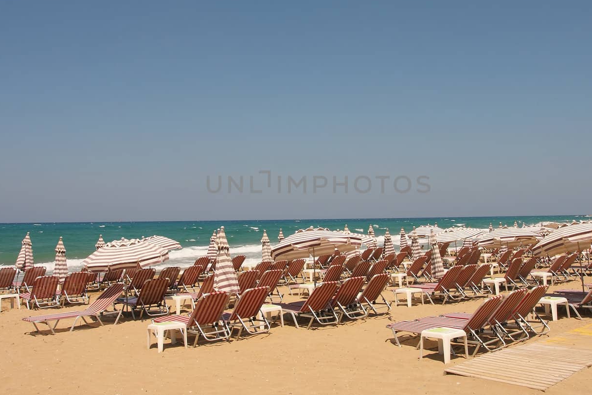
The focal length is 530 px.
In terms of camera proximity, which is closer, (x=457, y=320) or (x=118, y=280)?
(x=457, y=320)

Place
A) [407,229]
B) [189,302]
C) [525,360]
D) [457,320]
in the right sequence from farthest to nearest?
[407,229]
[189,302]
[457,320]
[525,360]

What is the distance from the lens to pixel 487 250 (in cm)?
2117

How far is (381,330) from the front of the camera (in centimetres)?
743

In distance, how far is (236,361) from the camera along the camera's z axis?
609cm

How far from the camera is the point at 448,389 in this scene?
4579 millimetres

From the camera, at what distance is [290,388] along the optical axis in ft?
16.2

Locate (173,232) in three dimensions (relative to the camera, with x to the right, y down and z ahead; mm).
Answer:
(-14688, 4245, 64525)

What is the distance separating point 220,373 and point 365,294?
345 cm

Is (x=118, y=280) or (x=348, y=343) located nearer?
(x=348, y=343)

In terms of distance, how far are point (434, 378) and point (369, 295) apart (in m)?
3.56

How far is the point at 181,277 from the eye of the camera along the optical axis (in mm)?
13680

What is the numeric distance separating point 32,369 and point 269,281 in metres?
4.26

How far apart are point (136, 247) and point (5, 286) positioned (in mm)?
4577

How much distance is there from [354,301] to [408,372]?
10.4ft

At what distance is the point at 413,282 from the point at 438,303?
12.3 feet

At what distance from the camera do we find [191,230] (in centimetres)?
7226

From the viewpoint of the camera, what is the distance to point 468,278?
1004 cm

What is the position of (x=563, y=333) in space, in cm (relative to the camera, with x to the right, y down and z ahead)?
(333, 169, 652)

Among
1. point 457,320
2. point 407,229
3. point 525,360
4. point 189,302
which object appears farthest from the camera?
point 407,229

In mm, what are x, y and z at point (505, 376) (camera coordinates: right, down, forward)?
(1865, 1599, 4704)

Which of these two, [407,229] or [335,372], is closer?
[335,372]

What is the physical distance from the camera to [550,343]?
233 inches
